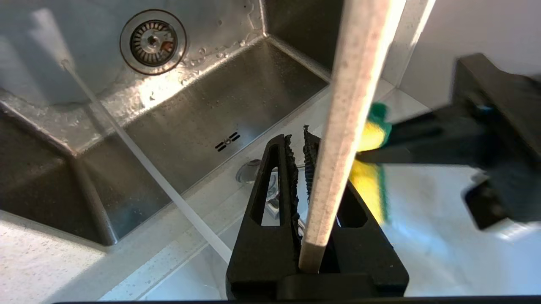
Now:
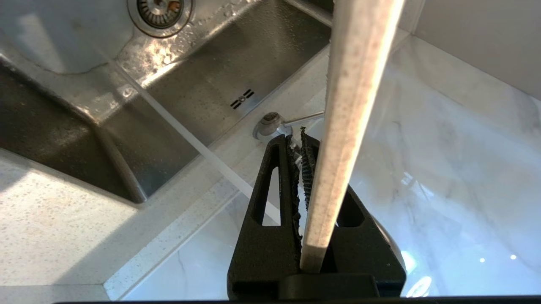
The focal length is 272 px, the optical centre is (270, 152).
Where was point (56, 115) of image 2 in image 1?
[30, 149]
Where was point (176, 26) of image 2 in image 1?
[168, 64]
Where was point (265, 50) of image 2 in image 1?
[255, 93]
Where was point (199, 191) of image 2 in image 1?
[175, 233]
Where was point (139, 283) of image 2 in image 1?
out of view
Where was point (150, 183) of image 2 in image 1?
[123, 224]
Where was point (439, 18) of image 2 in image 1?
[422, 76]
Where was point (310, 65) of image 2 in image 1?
[298, 113]
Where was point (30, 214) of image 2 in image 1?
out of view
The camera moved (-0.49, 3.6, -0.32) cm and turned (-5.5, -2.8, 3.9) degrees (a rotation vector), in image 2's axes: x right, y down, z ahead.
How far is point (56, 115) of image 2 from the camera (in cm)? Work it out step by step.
Same point in image 1: (30, 149)
Lens distortion: small
With the camera's turn undone = (30, 149) rotated by (5.5, 2.8, -3.9) degrees = (52, 139)
Parallax in y = 139 - 115 = 24 px
Pixels from centre = 139 - 152 = -13 px
Depth = (focal length · move down - pixels from centre · move ahead) / parallax = (272 · 3.6 - (-13) · (-0.32)) / 24 = (979.2 - 4.16) / 24 = 975.04 / 24 = 40.6 cm
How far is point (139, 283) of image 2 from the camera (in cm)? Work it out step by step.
Same point in image 1: out of view, so can't triangulate
Depth by eye ≈ 47.8 cm
